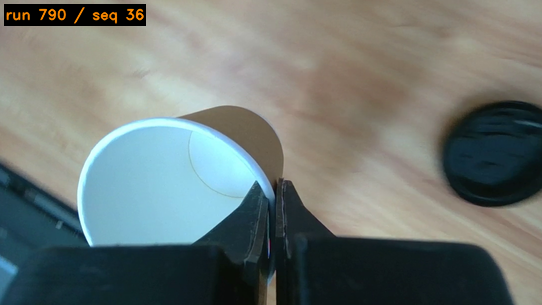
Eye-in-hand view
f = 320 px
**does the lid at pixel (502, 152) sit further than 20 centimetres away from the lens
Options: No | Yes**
Yes

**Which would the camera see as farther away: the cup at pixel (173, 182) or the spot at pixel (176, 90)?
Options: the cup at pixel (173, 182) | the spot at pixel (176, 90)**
the spot at pixel (176, 90)

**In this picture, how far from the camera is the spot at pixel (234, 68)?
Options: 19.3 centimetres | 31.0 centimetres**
31.0 centimetres

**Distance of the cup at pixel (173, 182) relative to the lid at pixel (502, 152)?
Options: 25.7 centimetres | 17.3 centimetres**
25.7 centimetres

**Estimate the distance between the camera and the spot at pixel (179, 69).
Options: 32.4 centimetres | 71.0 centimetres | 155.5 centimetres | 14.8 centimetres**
32.4 centimetres

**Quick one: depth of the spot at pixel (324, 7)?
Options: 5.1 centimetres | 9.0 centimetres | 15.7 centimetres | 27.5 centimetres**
27.5 centimetres

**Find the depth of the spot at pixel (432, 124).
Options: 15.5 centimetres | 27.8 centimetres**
27.8 centimetres

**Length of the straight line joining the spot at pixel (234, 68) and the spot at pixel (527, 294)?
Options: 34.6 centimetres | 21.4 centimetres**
34.6 centimetres

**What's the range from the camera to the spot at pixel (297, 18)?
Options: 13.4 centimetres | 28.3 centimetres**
28.3 centimetres

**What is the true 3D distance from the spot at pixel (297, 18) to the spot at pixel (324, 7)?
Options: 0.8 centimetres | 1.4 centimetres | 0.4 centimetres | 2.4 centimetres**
2.4 centimetres

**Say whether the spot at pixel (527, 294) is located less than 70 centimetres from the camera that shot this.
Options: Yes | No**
Yes

